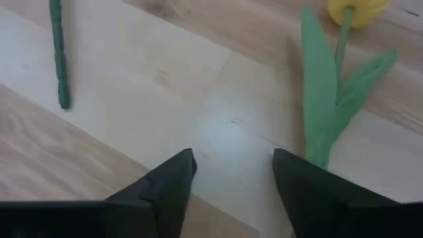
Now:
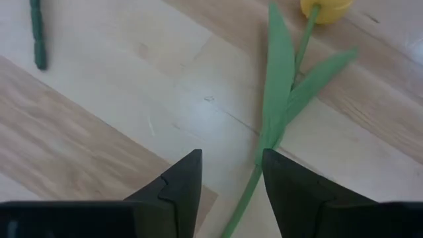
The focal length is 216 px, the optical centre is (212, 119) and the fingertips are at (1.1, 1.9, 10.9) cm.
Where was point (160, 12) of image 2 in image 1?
[176, 35]
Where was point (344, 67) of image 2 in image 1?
[388, 70]
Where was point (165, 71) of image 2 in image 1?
[185, 96]
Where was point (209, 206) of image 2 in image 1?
out of view
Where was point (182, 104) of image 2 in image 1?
[206, 129]
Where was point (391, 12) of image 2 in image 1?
out of view
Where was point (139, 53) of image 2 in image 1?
[158, 80]
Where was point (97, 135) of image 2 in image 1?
[118, 170]
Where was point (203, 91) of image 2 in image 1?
[228, 113]
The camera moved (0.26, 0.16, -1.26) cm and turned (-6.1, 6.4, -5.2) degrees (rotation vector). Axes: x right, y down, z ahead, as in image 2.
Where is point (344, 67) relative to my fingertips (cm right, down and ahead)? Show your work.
In image 1: (388, 70)
Lens distortion: small, but the shift is too small to rely on once the turn is undone
Depth: about 15.5 cm
Right of the camera = (x - centre x) * depth / focal length = (344 - 212) * 15.5 / 216 = 9.5 cm
Down from the camera = (y - centre y) * depth / focal length = (67 - 119) * 15.5 / 216 = -3.7 cm
From the fingertips = (right, down, depth) - fingertips = (9.5, -3.7, 15.5) - (1.1, 1.9, 10.9) = (8.4, -5.6, 4.6) cm
Is that point where the fingertips would close? no
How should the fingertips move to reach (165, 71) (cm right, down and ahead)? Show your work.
In image 1: (185, 96)
Lens distortion: small
Without the rotation = (185, 96) rotated by (6.1, -6.4, 5.2) degrees = (163, 68)
Shift in y = 68 - 71 = -3 px, too small to triangulate
Depth: about 13.2 cm
Right of the camera = (x - centre x) * depth / focal length = (165 - 212) * 13.2 / 216 = -2.9 cm
Down from the camera = (y - centre y) * depth / focal length = (71 - 119) * 13.2 / 216 = -2.9 cm
From the fingertips = (right, down, depth) - fingertips = (-2.9, -2.9, 13.2) - (1.1, 1.9, 10.9) = (-4.0, -4.8, 2.3) cm
Is that point where the fingertips would close? no
